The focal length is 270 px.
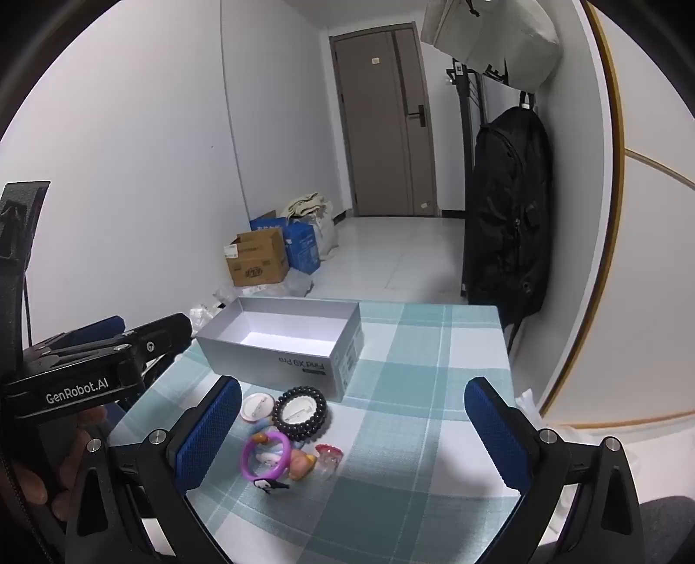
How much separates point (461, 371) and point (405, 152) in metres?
2.411

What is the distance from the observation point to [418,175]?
7.370 feet

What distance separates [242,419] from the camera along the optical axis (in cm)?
24.6

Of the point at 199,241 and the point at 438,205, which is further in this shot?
the point at 438,205

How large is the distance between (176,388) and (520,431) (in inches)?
14.61

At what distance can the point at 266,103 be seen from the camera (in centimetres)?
129.2

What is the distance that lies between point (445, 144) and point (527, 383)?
7.275 feet

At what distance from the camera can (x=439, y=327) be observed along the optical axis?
0.342 metres

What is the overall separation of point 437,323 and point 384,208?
2389 millimetres

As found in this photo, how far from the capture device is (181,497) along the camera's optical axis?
0.039m

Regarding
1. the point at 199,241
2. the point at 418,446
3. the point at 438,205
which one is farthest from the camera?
the point at 438,205

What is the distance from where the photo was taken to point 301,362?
0.241m

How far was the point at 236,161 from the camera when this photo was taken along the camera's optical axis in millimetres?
1200

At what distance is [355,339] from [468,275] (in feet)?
1.238

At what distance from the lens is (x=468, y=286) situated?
0.573m

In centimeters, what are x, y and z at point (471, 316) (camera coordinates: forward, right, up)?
(35.0, 16.5, -2.1)

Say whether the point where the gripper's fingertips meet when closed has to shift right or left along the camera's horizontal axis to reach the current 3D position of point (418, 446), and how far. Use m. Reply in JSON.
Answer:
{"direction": "right", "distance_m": 0.055}

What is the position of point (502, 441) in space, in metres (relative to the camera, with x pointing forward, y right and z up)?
(0.067, 0.047, -0.045)

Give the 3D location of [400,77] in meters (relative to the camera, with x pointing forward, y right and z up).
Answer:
(1.752, 0.419, 2.015)

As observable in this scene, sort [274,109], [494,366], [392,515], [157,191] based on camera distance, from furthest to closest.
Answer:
1. [274,109]
2. [157,191]
3. [494,366]
4. [392,515]

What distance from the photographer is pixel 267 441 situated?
0.203 meters

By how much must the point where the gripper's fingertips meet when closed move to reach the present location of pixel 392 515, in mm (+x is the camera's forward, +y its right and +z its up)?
(20, 28, -122)

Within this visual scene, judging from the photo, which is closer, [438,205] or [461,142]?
[461,142]

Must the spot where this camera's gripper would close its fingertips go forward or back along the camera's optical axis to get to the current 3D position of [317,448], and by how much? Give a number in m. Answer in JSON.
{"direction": "forward", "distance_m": 0.068}

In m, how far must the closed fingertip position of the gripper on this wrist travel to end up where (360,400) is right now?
0.144

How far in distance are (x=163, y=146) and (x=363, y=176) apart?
1975mm

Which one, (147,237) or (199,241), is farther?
(199,241)
